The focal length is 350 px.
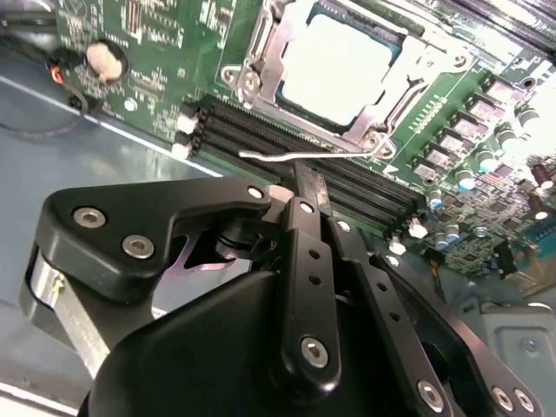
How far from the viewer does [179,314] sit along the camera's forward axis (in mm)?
68

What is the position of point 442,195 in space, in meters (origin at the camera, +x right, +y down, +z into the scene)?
(0.099, -0.006, 0.205)

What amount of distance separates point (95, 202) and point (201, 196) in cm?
3.0

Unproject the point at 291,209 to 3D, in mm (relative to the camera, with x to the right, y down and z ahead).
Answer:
(5, 1, 117)

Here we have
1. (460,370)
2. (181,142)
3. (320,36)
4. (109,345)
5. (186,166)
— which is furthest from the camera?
(186,166)

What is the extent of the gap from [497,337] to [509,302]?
0.042 metres

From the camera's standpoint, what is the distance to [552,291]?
7.58 inches

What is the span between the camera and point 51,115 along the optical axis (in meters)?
0.209

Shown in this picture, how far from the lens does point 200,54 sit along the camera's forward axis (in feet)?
0.588

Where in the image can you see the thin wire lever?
[279, 159]

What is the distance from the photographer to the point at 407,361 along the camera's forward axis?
7.2cm

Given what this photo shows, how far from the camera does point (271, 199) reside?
0.126 metres

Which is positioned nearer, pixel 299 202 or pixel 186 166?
pixel 299 202

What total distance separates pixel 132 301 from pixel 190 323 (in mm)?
15

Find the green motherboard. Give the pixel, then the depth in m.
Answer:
[157,43], 0.180 m

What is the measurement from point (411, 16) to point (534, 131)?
0.085 metres

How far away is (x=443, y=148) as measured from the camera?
0.178 metres

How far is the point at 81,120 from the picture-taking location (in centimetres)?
21.4

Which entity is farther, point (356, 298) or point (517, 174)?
point (517, 174)
